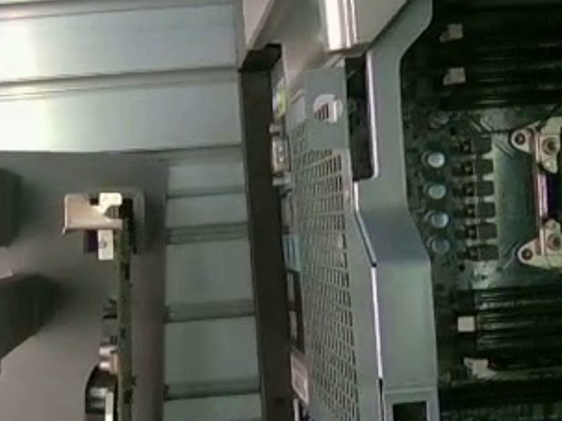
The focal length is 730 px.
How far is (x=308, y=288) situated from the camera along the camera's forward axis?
0.987 ft

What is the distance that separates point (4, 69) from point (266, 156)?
139 millimetres

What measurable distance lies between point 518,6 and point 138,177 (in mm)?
200

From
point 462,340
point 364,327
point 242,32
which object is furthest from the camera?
point 462,340

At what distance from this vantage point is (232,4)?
0.373m

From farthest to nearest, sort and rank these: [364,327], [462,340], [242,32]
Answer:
[462,340]
[242,32]
[364,327]

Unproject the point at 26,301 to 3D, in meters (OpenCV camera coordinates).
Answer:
(-0.117, 0.042, 0.324)

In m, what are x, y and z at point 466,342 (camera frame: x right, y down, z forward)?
(0.087, 0.063, 0.360)

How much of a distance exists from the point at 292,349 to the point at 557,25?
202 millimetres

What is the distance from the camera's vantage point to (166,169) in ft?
1.190

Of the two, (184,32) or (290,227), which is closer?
(290,227)

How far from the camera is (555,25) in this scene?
374 mm

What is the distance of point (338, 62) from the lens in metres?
0.229

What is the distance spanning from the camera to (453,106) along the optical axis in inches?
14.44

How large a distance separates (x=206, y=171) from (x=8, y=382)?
0.146 metres

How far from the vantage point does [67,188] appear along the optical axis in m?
0.355

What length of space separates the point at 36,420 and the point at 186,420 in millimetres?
76

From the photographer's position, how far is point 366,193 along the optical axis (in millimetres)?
224

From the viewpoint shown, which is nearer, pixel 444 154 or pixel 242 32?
pixel 242 32

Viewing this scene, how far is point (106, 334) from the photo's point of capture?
0.931 ft

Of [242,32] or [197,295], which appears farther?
[197,295]

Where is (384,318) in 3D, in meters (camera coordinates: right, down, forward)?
(0.028, 0.030, 0.208)

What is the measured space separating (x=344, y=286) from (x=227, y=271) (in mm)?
138
